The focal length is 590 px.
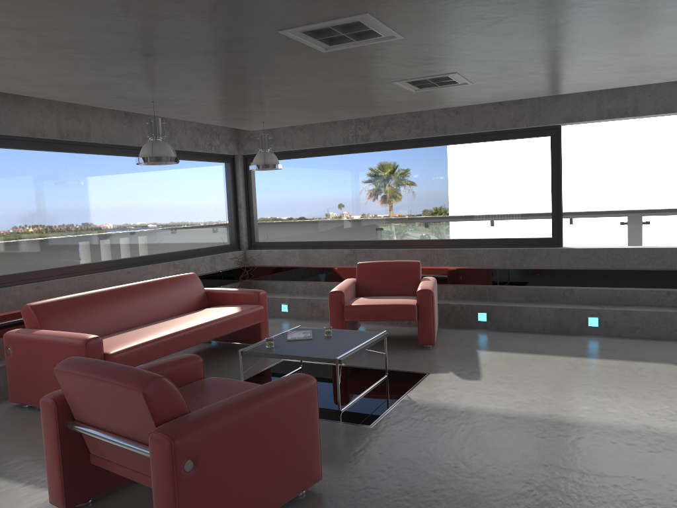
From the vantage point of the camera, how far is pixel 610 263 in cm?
693

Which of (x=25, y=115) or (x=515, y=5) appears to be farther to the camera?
(x=25, y=115)

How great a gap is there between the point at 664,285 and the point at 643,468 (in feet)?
12.7

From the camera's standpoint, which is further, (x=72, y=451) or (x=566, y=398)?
(x=566, y=398)

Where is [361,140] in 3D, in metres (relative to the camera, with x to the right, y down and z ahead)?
(0.33, -1.58, 8.19)

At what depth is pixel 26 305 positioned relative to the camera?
518 centimetres

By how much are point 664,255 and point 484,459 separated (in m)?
4.29

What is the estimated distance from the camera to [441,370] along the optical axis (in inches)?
221

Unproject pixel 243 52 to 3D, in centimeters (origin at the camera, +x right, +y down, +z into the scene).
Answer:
(-62, -131, 381)

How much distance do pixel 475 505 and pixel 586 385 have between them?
91.6 inches

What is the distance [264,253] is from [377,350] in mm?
3227

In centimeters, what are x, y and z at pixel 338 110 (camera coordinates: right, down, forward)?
(0, -156, 638)

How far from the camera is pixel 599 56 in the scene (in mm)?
4388

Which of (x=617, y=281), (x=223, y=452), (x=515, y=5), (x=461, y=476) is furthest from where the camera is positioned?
(x=617, y=281)

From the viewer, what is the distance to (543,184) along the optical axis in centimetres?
735

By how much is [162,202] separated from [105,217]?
0.98 meters

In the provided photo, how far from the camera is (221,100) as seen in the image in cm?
547

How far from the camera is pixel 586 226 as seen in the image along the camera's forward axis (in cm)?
927

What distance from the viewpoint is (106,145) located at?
693 cm

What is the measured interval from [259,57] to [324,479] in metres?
2.75

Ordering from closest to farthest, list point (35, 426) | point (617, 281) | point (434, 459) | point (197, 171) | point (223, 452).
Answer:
point (223, 452) → point (434, 459) → point (35, 426) → point (617, 281) → point (197, 171)

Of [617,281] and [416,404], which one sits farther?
[617,281]

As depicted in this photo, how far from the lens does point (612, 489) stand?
3233 millimetres
